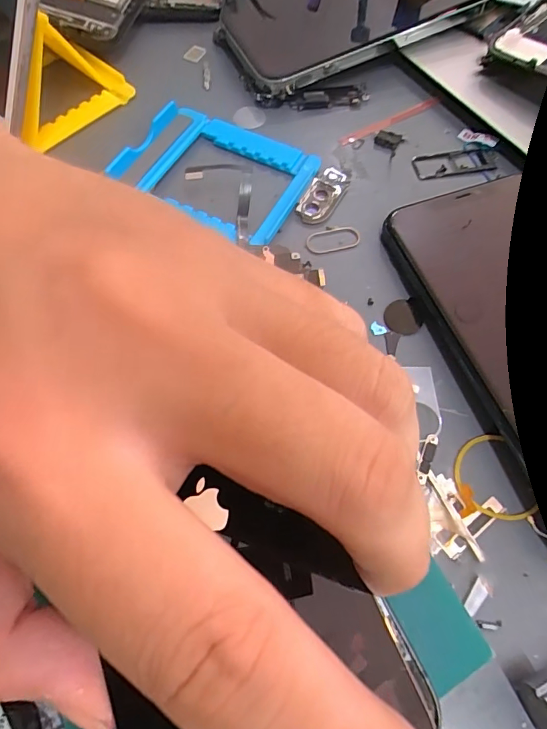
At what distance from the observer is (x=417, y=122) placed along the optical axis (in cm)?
23.4

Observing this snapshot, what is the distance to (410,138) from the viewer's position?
229 millimetres

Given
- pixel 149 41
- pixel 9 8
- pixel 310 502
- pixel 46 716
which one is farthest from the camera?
pixel 9 8

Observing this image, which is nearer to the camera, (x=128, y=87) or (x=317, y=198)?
(x=317, y=198)

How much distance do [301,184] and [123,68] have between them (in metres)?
0.128

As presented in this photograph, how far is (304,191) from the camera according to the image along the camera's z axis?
209 mm

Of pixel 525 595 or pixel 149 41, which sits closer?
pixel 525 595

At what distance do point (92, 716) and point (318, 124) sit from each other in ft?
0.825

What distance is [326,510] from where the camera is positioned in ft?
0.242

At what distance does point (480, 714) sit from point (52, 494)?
0.467 ft

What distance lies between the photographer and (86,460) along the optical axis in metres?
0.066

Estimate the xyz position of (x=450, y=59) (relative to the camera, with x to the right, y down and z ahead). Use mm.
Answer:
(96, -166, 242)

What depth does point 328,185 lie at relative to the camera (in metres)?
0.211

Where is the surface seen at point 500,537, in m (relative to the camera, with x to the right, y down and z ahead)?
(0.077, 0.058, 0.151)

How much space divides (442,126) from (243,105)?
4.14 inches

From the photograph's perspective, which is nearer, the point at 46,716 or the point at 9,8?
the point at 46,716

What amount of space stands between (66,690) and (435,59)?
307mm

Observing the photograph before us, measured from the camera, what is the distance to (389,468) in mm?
75

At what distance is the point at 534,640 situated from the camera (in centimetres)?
13.8

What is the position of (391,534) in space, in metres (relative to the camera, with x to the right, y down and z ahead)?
(0.021, 0.030, 0.078)

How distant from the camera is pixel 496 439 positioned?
0.538 ft

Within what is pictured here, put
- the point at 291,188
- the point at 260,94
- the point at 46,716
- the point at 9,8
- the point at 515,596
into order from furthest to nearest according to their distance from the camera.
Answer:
1. the point at 9,8
2. the point at 46,716
3. the point at 260,94
4. the point at 291,188
5. the point at 515,596
